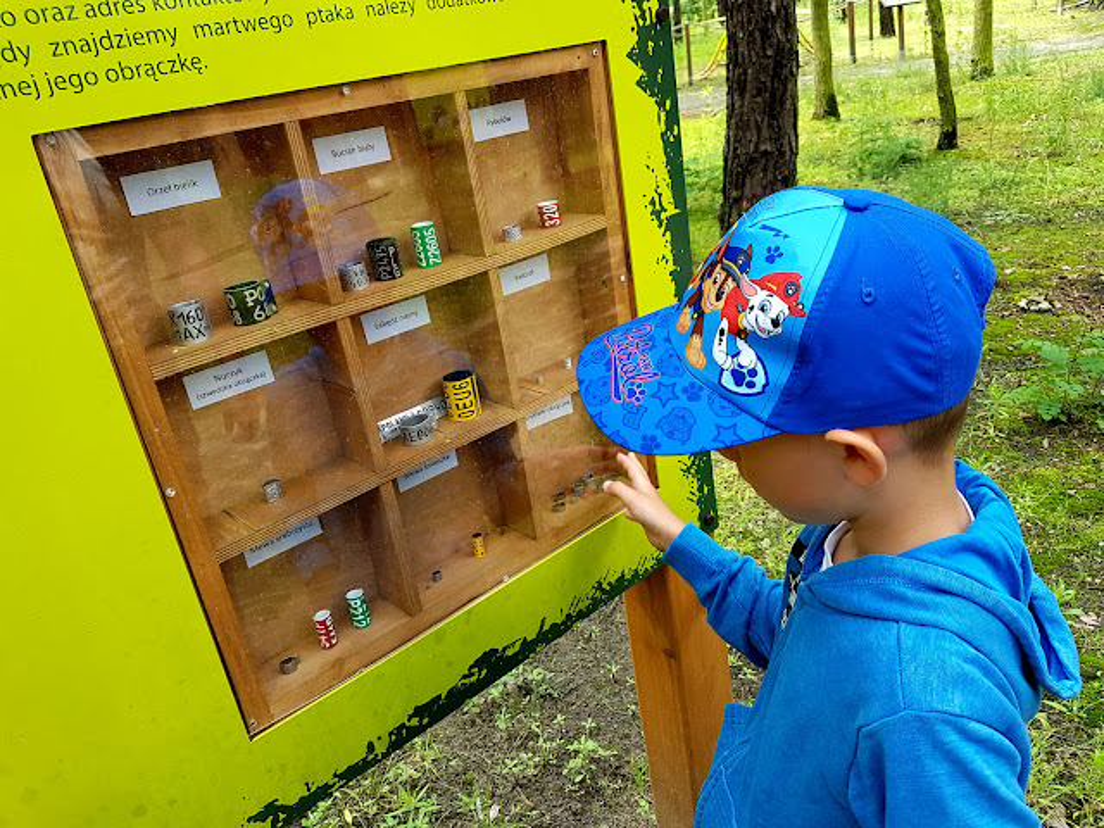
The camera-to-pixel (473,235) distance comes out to 85.0 centimetres.
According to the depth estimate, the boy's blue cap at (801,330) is 61.2 centimetres from the camera.
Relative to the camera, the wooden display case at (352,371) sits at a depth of 79.6 centimetres.
